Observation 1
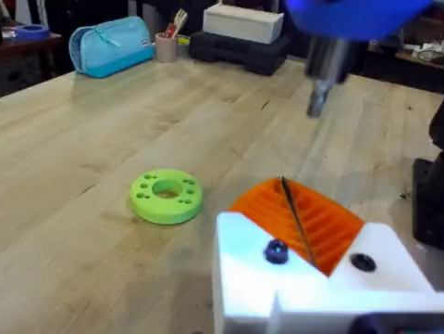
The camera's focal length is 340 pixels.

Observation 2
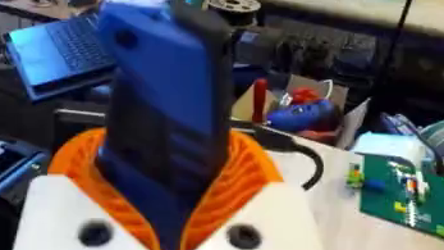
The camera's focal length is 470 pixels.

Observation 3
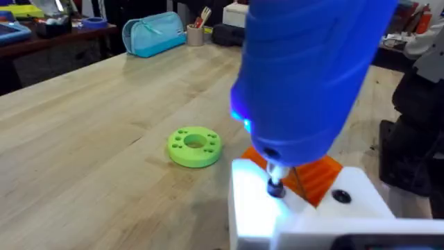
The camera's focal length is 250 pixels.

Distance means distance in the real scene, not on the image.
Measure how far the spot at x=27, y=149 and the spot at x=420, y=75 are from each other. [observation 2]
Just about 242.6 centimetres.
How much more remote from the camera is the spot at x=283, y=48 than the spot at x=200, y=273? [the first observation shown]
Roughly 56.1 centimetres.
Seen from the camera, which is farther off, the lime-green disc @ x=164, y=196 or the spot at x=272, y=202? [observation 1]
The lime-green disc @ x=164, y=196 is more distant.
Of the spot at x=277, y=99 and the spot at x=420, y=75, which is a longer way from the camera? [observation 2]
The spot at x=420, y=75 is more distant.
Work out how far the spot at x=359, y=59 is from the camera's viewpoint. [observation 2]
Roughly 308.4 centimetres from the viewpoint.
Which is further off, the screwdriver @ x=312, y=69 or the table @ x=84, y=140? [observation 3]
The table is the farther one.
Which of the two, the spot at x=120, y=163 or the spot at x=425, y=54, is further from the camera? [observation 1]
My answer is the spot at x=425, y=54.
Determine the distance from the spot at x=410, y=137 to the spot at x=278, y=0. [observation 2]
About 126.5 centimetres apart.
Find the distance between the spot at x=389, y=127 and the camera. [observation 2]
109.1 centimetres.
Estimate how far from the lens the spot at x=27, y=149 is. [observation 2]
39.7 centimetres.
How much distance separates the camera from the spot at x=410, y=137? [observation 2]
I'd say 97.2 centimetres.
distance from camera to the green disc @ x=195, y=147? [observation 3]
Approximately 43.6 centimetres.
